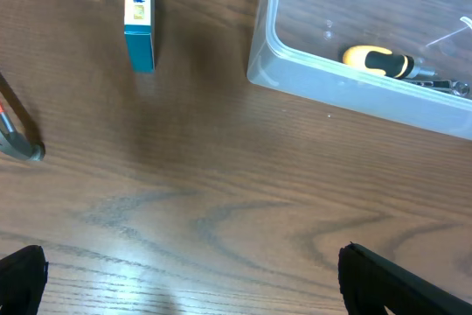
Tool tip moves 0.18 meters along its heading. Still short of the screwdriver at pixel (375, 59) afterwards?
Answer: yes
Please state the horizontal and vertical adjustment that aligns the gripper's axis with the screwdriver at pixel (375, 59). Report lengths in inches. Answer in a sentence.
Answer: The alignment correction needed for the screwdriver at pixel (375, 59) in the end effector's frame is 7.2 inches to the right and 1.4 inches up.
